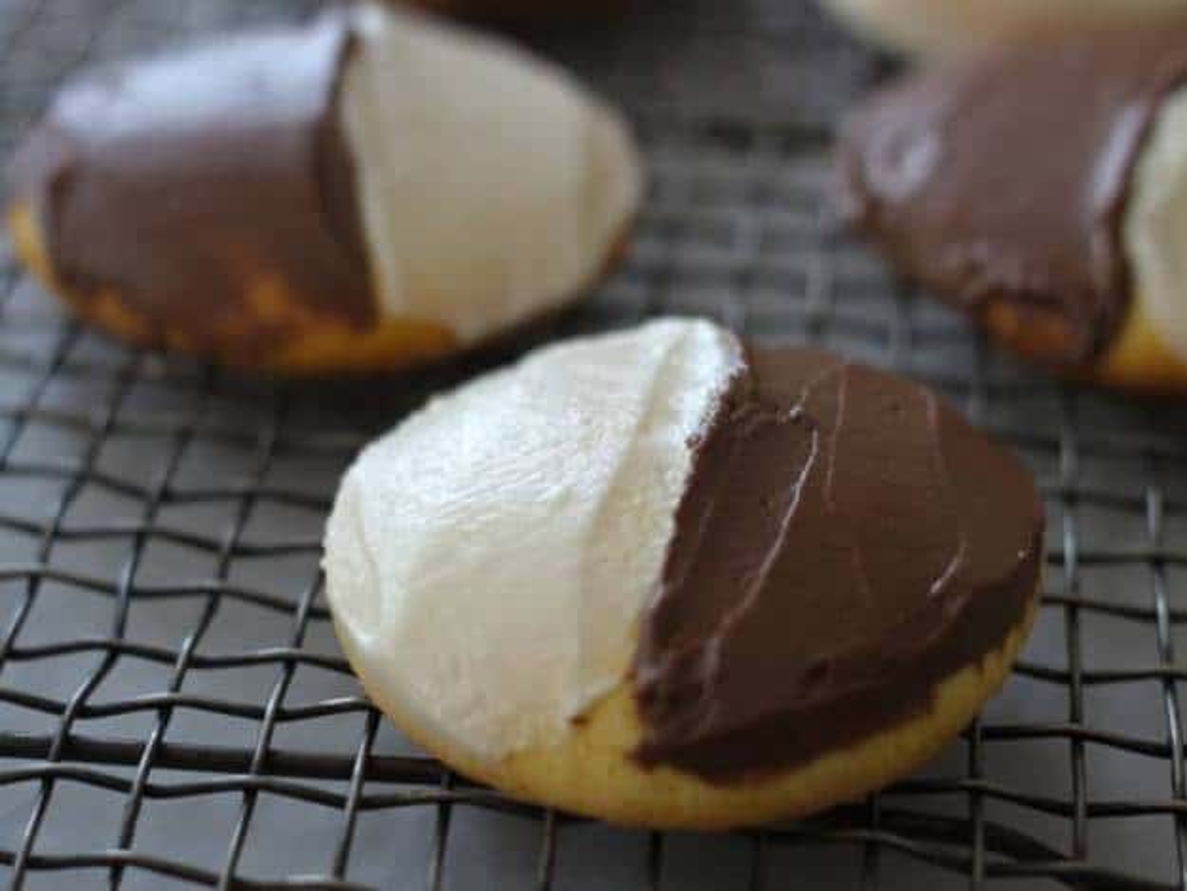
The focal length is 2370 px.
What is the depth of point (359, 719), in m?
0.251
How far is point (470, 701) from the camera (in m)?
0.227
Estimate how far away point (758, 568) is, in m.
0.228
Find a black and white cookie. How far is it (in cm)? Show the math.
Position in the image: (684, 576)
Endpoints: (331, 576), (1037, 570)
Size in the image = sqrt((1037 - 331)^2 + (576 - 570)^2) = 706 px
Real size ≈ 6.9 cm
Depth = focal length * real size / size in the image = 2370 * 6.9 / 706 = 23.2 cm
